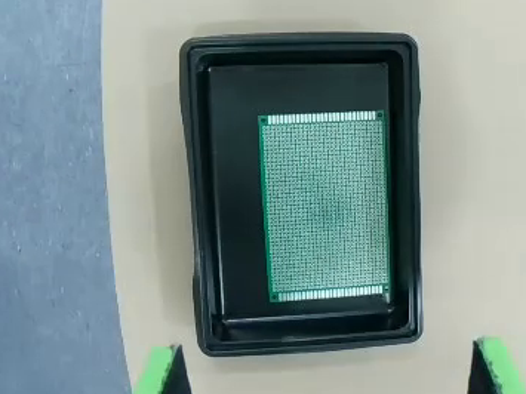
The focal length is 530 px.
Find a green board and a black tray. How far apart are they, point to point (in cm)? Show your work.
Green board: at (323, 162), depth ≈ 33.5 cm
Black tray: at (237, 77), depth ≈ 32.4 cm
Offset across the image ≈ 7.5 cm
Depth offset = 33.5 − 32.4 = 1.1 cm
Total distance = √(offset across the image² + depth offset²) = √(7.5² + 1.1²) = 7.6 cm
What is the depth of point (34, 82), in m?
1.103
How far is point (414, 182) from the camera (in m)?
0.314
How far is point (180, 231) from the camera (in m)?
0.330
